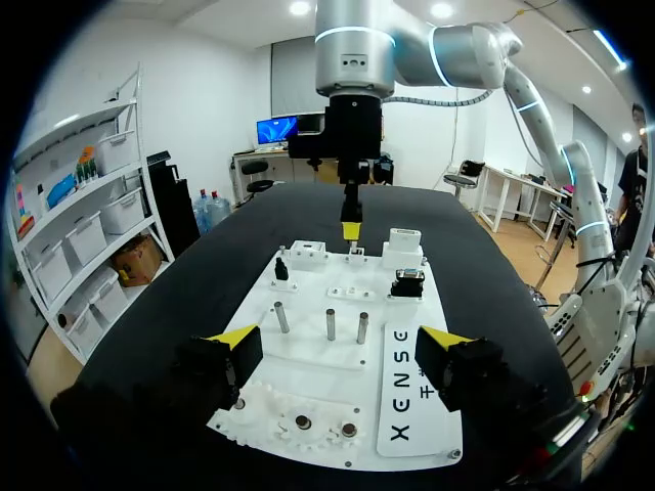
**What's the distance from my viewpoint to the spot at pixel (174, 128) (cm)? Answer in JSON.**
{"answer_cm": 140.3}

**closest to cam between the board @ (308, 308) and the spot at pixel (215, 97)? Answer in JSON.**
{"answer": "board @ (308, 308)"}

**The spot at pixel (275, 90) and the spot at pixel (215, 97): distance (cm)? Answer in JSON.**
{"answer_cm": 121.4}

